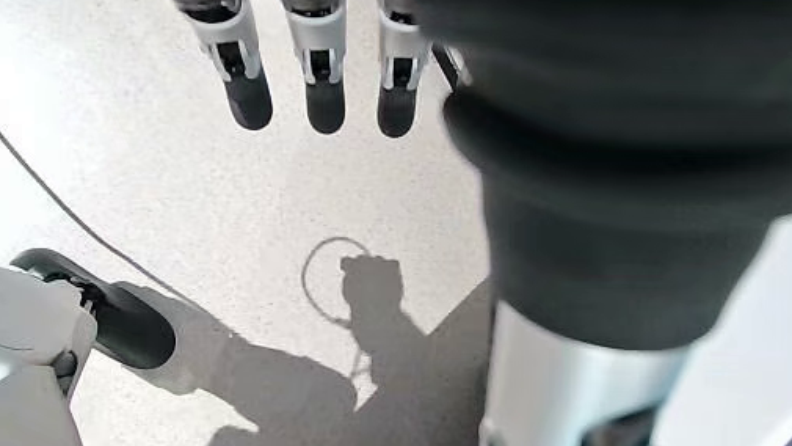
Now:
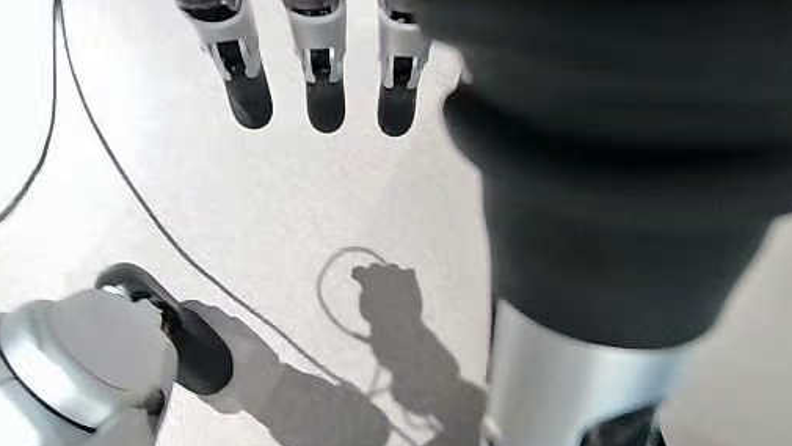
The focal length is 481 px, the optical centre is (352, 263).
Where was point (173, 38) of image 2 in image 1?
[51, 10]
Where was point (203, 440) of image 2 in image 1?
[158, 416]
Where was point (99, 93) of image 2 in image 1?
out of view
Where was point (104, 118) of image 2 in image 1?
out of view
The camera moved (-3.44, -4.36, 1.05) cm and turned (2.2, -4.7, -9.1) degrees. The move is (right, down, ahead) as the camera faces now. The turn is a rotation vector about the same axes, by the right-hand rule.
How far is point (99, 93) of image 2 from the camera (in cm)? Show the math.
In image 1: out of view, so can't triangulate
Depth ≈ 57.9 cm
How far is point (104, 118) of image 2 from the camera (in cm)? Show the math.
In image 1: out of view, so can't triangulate
Depth ≈ 58.1 cm
